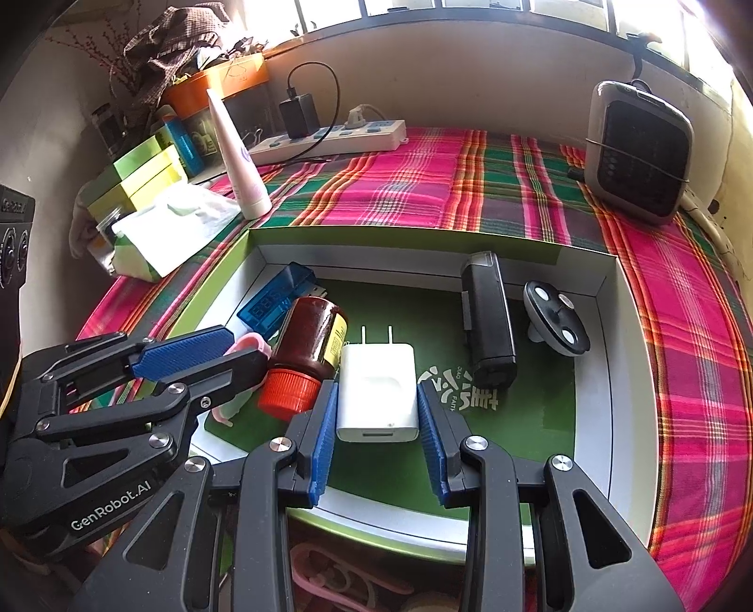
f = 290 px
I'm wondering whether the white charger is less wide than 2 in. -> Yes.
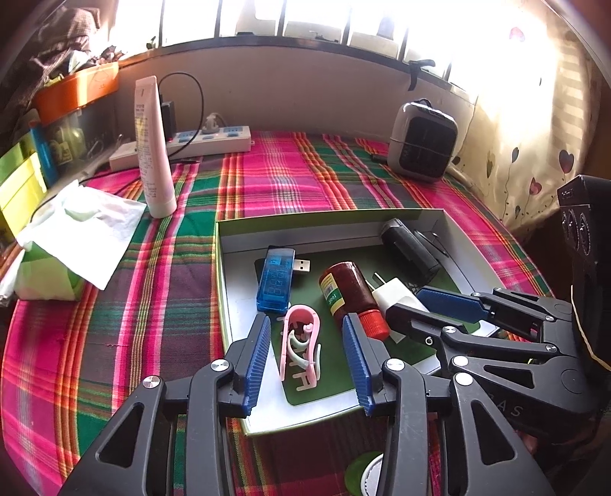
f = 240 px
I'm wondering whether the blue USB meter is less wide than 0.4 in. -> No.
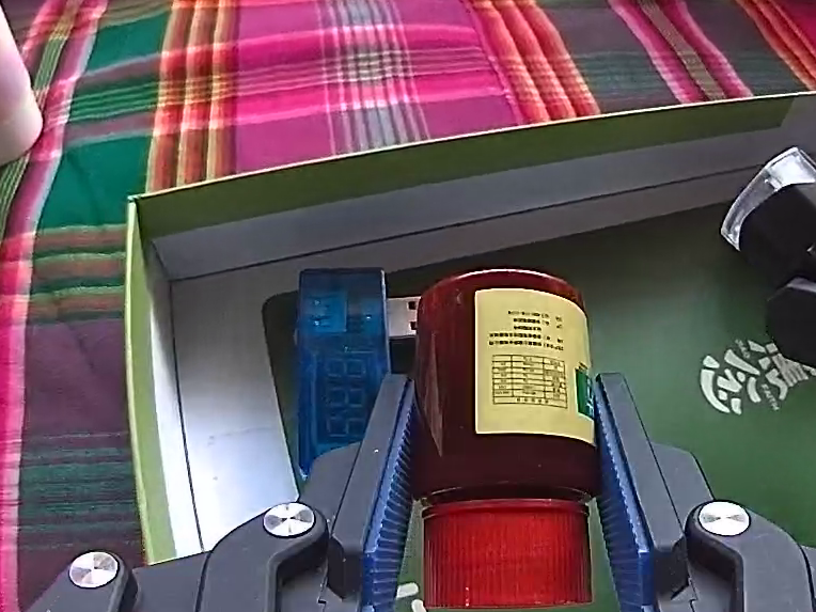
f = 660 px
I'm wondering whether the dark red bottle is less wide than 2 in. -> Yes.
